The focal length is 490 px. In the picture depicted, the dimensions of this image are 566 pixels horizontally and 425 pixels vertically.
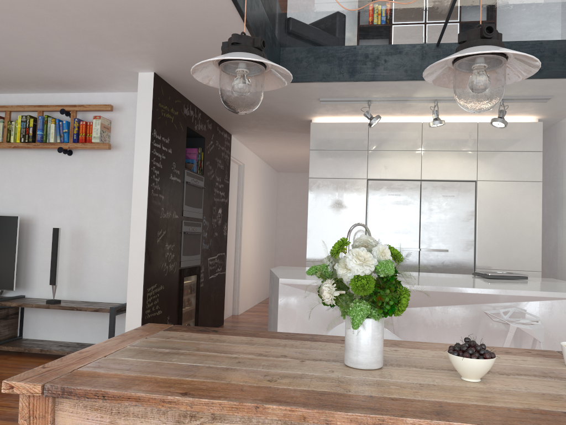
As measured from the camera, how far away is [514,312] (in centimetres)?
322

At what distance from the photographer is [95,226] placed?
15.5 feet

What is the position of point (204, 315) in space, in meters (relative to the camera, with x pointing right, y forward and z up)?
(-0.90, 5.62, -1.18)

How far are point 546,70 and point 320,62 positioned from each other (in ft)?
5.94

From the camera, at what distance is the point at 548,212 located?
5.52 metres

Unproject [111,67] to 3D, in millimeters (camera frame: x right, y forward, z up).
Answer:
(-1407, 4032, 1193)

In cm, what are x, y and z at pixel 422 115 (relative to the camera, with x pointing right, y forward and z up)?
(148, 520, 103)

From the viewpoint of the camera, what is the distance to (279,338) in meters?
2.07

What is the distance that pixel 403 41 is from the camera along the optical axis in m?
4.04

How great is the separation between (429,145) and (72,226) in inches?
146

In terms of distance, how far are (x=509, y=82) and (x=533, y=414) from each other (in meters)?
1.13

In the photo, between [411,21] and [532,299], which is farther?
[411,21]

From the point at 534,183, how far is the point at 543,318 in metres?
2.27

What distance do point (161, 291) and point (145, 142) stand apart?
1323mm

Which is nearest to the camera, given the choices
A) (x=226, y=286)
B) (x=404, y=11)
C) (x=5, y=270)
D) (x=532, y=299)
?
(x=532, y=299)

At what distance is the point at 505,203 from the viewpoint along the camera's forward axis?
5.05 metres

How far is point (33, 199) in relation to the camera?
483 cm

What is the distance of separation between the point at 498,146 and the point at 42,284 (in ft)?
15.7

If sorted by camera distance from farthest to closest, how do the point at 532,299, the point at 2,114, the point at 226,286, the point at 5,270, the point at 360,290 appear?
the point at 226,286, the point at 2,114, the point at 5,270, the point at 532,299, the point at 360,290

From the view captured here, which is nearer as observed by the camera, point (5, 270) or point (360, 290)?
point (360, 290)

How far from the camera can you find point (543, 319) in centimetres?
317

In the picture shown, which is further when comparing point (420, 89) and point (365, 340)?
point (420, 89)

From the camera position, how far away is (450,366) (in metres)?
1.69
